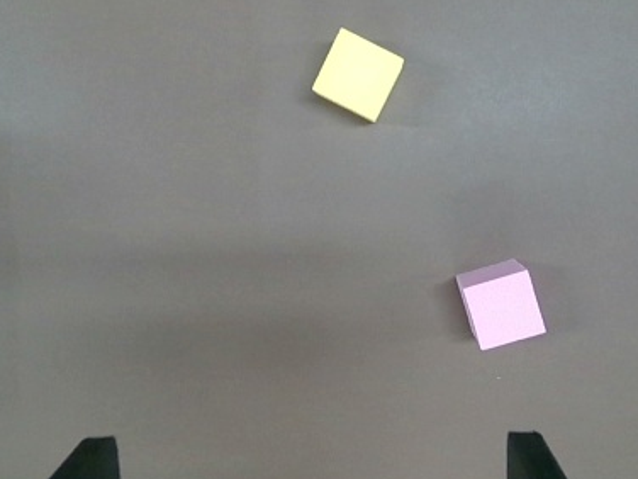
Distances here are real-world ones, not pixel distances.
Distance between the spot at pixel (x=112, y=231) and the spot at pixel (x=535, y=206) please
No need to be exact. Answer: 42 centimeters
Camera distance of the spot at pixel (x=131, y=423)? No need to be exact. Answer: 70 centimeters
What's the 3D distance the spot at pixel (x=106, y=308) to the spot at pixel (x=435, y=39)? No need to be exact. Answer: 42 centimeters
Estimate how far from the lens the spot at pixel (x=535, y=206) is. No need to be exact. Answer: 62 centimeters
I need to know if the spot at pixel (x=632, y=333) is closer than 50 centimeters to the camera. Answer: no
